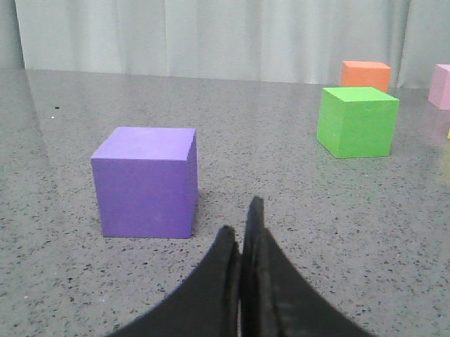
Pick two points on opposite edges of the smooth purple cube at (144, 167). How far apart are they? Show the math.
Physical span ~ 8.2 cm
Edge pixels: (144, 127), (144, 237)
Span in the image = 237 - 127 = 110 px
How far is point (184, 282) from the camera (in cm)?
8.5
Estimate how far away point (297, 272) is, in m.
0.092
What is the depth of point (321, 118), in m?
0.434
